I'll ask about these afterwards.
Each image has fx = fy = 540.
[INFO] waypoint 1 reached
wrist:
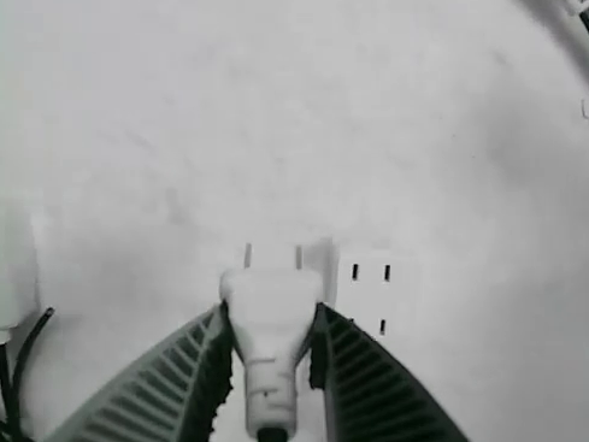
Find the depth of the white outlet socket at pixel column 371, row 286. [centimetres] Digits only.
23.0
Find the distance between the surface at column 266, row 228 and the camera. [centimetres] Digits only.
22.7
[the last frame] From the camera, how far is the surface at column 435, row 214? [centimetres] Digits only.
22.5
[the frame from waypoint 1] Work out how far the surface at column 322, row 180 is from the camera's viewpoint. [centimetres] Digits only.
22.3
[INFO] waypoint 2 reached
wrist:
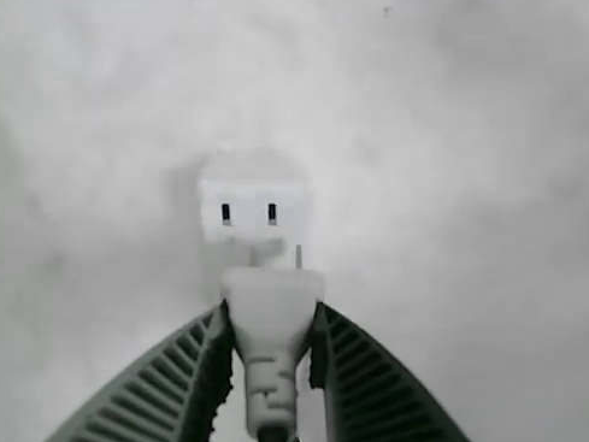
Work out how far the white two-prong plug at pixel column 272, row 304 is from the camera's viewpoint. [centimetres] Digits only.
12.4
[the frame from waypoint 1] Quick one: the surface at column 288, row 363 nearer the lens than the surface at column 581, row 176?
yes
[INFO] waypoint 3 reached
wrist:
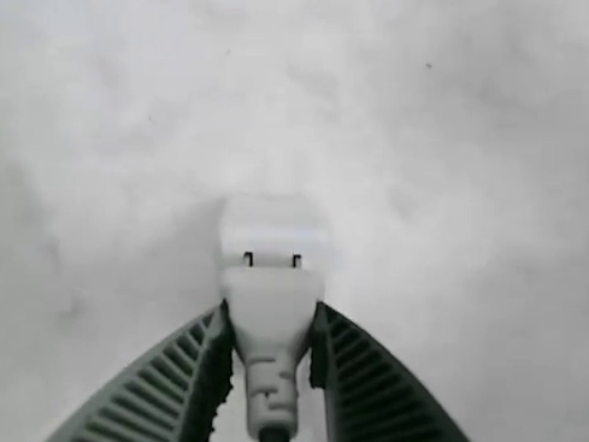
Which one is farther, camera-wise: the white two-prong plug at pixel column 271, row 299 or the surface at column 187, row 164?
surface at column 187, row 164
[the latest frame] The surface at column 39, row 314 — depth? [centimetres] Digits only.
16.5
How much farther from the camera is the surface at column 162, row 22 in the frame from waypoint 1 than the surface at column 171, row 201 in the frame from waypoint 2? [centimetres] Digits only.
4.8
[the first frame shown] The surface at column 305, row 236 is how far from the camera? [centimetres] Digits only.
22.7
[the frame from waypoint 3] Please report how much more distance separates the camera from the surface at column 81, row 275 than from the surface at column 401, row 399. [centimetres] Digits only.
6.2
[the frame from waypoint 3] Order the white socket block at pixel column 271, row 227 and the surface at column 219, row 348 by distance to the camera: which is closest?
surface at column 219, row 348
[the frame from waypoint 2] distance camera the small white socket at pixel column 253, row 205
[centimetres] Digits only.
16.8
